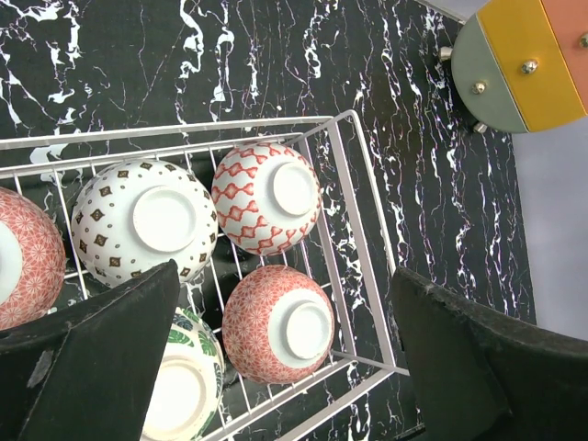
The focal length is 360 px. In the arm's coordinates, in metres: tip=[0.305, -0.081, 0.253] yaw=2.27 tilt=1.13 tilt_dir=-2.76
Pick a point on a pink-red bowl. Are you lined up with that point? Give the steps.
Pink-red bowl: at (277, 323)
Where the gripper would land, going straight down: (146, 275)
Offset right in the image ~ 0.089 m
Offset up in the image ~ -0.041 m
Image right, in the arm's axes = (cos(yaw), sin(yaw)) = (cos(2.27), sin(2.27)) = (-0.644, 0.765)
Image up, in the arm's axes = (-sin(yaw), cos(yaw)) = (-0.765, -0.644)
Move = offset right * image right + offset up * image up = 0.089 * (-0.644, 0.765) + (-0.041) * (-0.765, -0.644) = (-0.026, 0.094) m
Goal = tip + move = (0.305, -0.081) + (-0.026, 0.094) = (0.279, 0.013) m
Distance to move = sqrt((-0.026)**2 + 0.094**2) = 0.098 m
Lined up (within 0.02 m)? 0.098 >= 0.02, so no
